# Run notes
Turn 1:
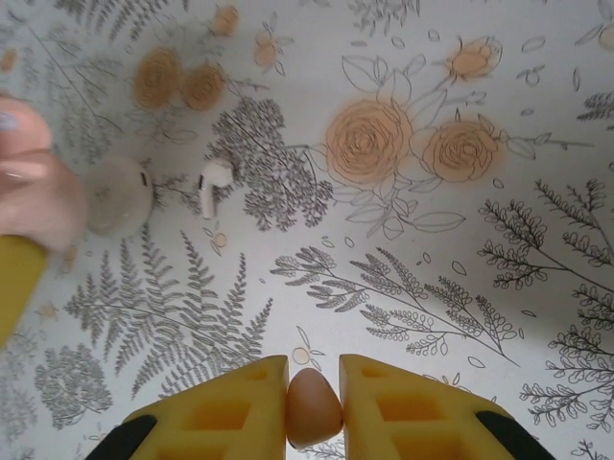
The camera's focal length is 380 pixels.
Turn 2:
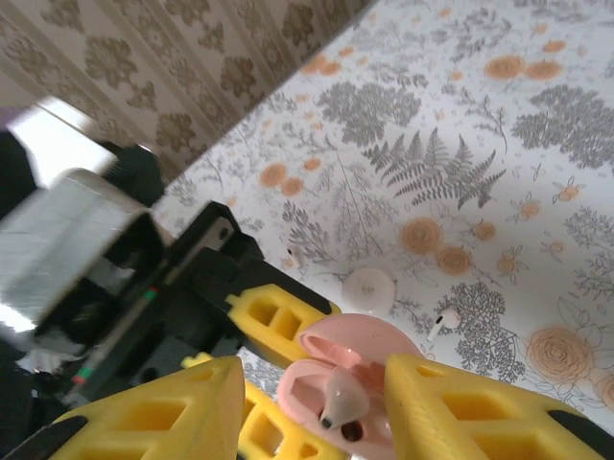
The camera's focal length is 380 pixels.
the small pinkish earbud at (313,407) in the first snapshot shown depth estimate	83 mm.
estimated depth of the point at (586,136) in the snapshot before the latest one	137 mm.
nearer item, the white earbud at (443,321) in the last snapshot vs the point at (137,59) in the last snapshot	The white earbud at (443,321) in the last snapshot.
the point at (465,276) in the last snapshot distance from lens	328 mm.
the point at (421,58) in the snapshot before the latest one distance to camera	165 mm.
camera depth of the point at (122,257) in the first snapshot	230 mm.
